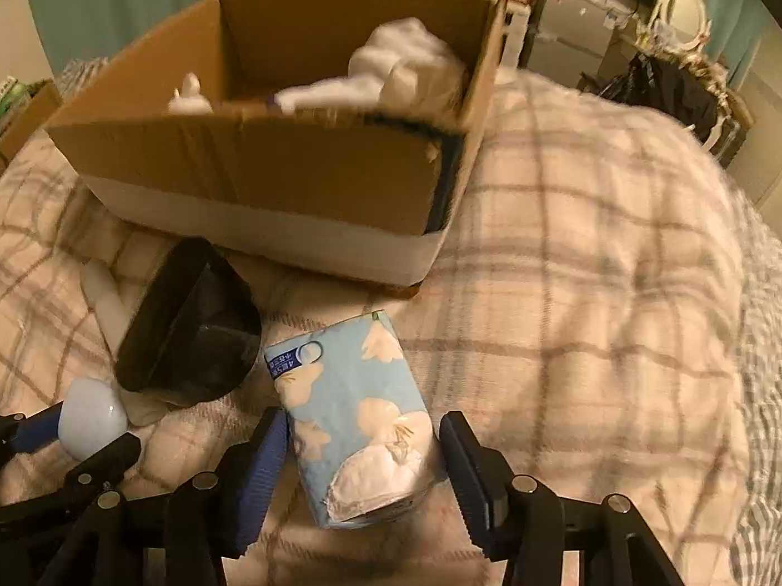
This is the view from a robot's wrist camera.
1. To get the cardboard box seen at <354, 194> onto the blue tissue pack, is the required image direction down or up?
down
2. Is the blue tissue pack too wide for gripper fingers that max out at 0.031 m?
yes
